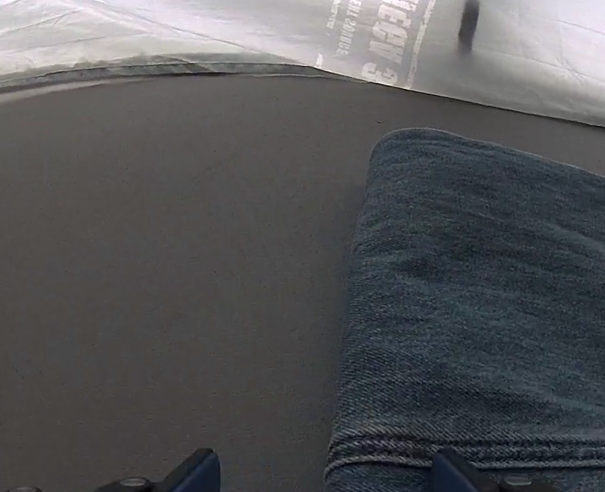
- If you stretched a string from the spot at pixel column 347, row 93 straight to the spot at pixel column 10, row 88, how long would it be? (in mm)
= 341
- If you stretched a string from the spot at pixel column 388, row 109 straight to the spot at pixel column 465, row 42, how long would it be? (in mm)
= 91
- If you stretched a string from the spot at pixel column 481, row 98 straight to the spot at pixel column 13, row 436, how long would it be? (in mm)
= 429
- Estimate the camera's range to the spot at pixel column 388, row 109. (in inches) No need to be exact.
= 17
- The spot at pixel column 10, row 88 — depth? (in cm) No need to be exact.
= 45
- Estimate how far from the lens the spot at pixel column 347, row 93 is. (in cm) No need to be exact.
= 43
